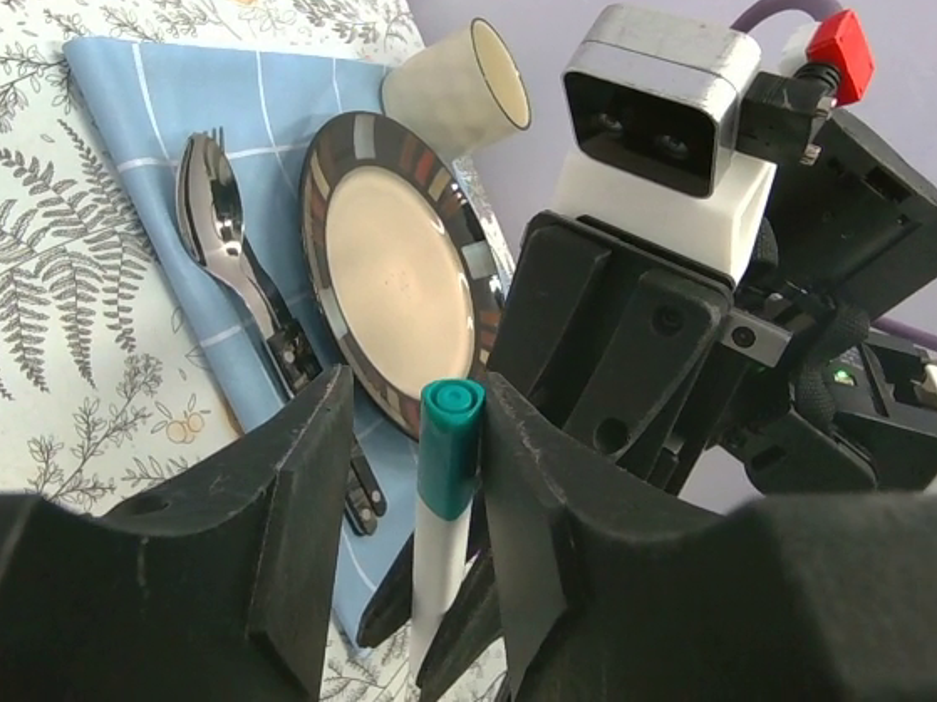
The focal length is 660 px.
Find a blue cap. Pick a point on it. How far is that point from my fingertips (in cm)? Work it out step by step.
Where the fingertips would meet: pixel (413, 385), depth ≈ 14.9 cm
Blue cap: pixel (450, 438), depth ≈ 12.7 cm
Forward = object depth - fingertip depth = 12.7 - 14.9 = -2.2 cm
Right of the fingertips ≈ 0.7 cm
Down from the fingertips ≈ 0.8 cm
Straight-line distance = sqrt(forward^2 + right^2 + down^2) = sqrt((-2.2)^2 + 0.7^2 + 0.8^2) = 2.4 cm
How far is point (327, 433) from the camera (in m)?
0.114
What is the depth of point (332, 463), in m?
0.123
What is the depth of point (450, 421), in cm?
12.5
